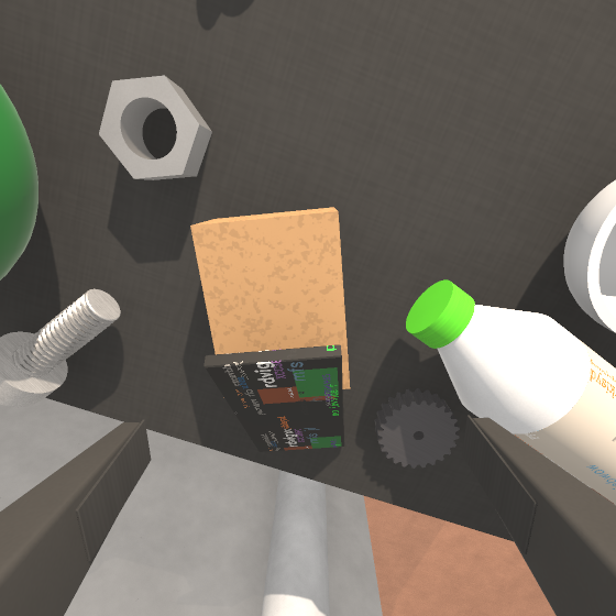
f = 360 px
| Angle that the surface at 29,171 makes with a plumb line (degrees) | 21 |
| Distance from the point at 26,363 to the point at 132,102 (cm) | 13.7 |
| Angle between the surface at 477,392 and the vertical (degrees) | 39 |
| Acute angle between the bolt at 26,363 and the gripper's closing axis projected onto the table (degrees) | 35 |
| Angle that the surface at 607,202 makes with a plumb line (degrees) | 3 |
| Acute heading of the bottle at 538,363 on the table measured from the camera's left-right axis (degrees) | 36 |
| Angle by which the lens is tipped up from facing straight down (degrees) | 18 |
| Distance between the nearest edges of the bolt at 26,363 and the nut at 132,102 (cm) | 6.0 |
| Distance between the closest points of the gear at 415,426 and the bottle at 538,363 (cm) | 1.4 |
